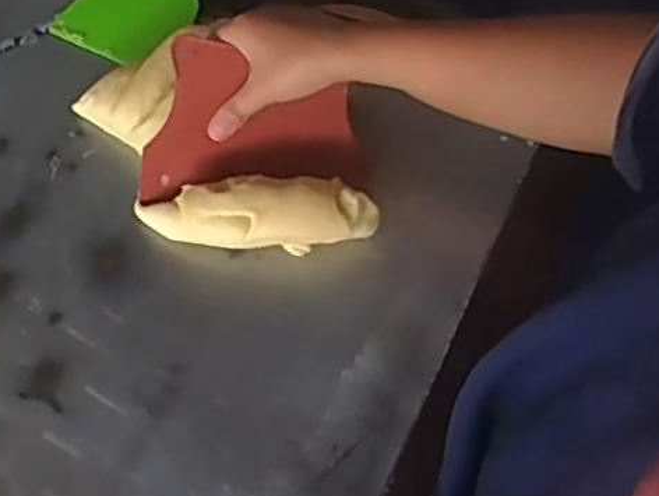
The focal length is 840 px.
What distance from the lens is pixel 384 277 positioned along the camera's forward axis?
0.591 m

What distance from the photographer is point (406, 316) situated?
22.66 inches

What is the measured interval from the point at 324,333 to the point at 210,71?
0.210 m

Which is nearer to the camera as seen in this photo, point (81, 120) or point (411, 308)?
point (411, 308)

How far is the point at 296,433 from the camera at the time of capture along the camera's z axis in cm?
55.1

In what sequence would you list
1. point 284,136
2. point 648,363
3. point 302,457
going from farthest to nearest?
point 284,136, point 302,457, point 648,363

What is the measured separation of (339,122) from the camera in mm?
607

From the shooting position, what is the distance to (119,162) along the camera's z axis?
655 mm

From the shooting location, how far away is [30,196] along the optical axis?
2.089 feet

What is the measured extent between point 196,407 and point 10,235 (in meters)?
0.205

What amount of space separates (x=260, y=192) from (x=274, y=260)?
0.052 metres

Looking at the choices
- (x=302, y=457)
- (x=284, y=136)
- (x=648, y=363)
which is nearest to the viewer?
(x=648, y=363)

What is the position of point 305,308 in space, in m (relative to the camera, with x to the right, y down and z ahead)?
(-0.017, 0.042, 0.587)

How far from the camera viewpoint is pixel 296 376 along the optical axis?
1.862ft

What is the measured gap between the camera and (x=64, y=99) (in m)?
0.686

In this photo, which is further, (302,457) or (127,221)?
(127,221)

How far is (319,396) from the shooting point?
0.561 meters

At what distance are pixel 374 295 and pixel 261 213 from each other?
9.9 cm

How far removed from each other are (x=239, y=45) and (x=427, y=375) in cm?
26.5

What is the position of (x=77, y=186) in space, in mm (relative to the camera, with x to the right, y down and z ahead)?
(-198, -48, 644)

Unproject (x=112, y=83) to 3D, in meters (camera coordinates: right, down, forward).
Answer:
(-0.176, -0.134, 0.663)

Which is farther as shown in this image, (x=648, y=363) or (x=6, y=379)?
(x=6, y=379)

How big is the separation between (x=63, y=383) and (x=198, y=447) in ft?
0.356
